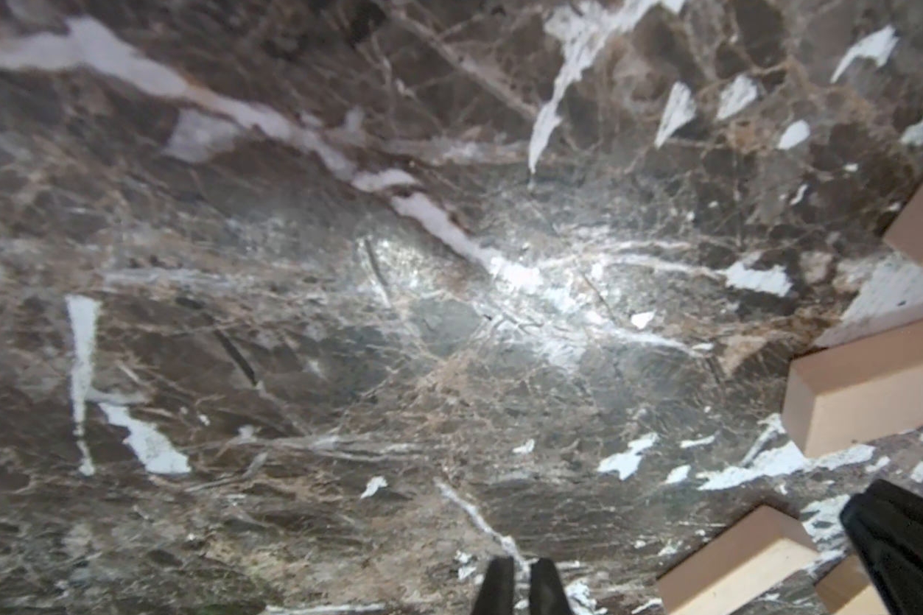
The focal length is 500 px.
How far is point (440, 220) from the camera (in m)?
0.104
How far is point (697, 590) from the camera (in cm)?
19.7
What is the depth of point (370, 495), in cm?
15.2
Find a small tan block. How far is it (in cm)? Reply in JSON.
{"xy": [766, 545], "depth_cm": 18.4}
